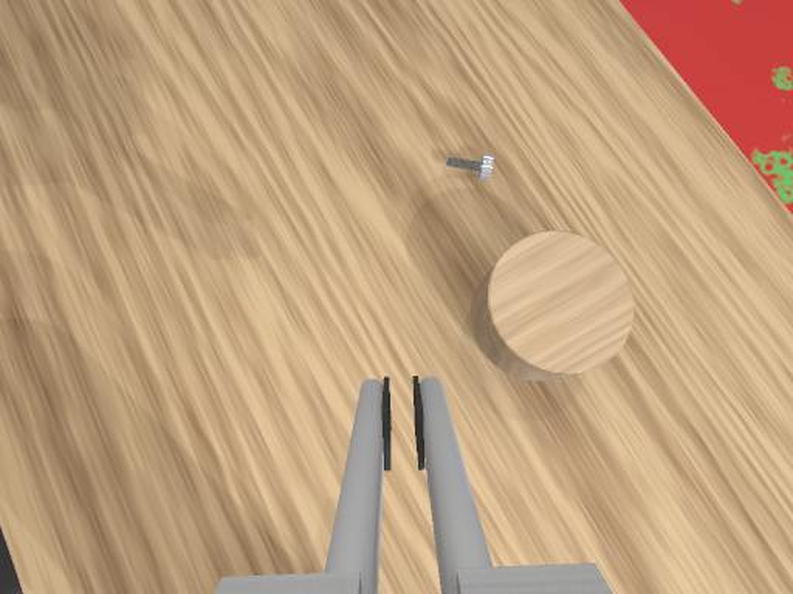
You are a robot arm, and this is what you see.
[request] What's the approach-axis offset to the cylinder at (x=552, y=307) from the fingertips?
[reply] roughly 5.7 centimetres
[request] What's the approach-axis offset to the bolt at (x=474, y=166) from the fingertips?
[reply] roughly 11.5 centimetres
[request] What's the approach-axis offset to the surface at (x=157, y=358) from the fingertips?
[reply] roughly 7.8 centimetres
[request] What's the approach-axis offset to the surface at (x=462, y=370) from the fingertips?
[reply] roughly 8.0 centimetres
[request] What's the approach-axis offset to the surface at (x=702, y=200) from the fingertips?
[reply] roughly 12.0 centimetres
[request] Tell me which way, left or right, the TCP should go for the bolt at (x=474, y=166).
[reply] right
